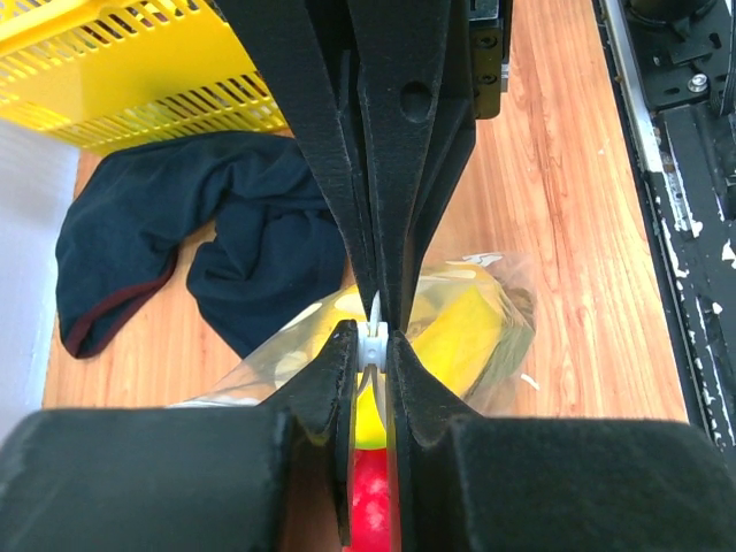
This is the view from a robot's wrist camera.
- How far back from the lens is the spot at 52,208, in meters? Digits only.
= 0.644
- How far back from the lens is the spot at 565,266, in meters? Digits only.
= 0.371
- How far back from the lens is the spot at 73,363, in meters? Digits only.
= 0.568
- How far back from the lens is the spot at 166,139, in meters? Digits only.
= 0.532
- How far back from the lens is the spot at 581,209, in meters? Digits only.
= 0.377
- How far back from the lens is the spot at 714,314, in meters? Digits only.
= 0.324
